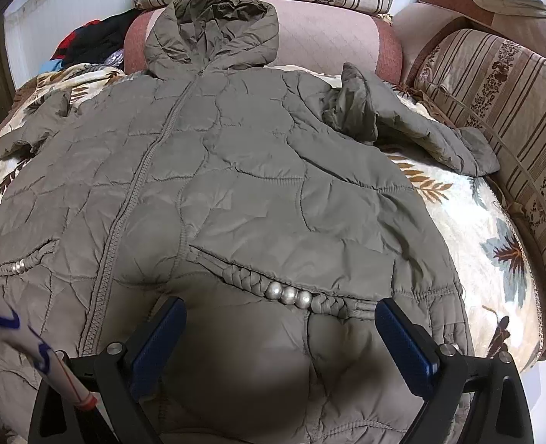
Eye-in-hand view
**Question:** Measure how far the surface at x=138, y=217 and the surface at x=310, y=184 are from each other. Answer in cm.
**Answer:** Around 14.4 centimetres.

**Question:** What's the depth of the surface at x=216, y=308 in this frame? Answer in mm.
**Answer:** 127 millimetres from the camera.

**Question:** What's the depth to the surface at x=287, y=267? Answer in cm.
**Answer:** It's roughly 14.2 centimetres from the lens.

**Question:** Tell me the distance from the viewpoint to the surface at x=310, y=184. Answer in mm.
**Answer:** I'd say 197 millimetres.

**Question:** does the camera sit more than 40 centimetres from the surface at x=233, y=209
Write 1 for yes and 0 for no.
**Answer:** 0

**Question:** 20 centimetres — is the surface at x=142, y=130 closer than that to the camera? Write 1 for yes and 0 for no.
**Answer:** 0

